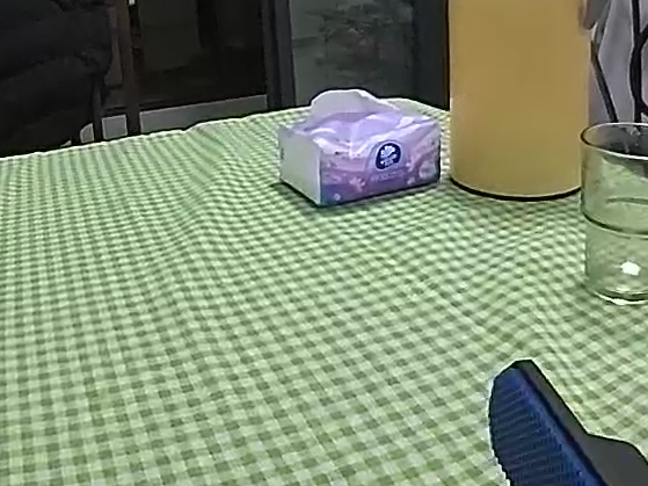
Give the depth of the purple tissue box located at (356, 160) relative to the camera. 62.5 cm
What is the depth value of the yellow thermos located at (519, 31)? 57.3 cm
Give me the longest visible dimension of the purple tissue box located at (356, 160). 15.4 cm
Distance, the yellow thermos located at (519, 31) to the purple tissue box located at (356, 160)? 18.5 cm
